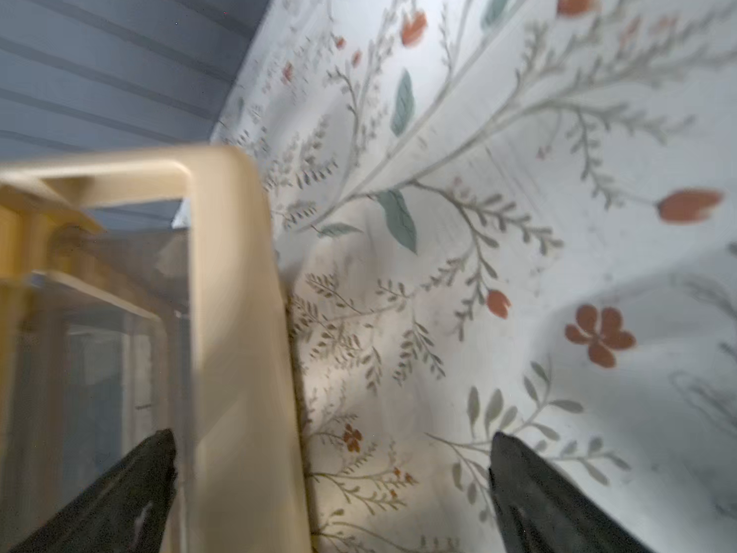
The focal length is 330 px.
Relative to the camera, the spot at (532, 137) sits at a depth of 0.126 m.
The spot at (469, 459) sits 0.140 m from the camera.
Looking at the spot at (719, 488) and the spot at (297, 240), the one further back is the spot at (297, 240).
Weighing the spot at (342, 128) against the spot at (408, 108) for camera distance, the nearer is the spot at (408, 108).
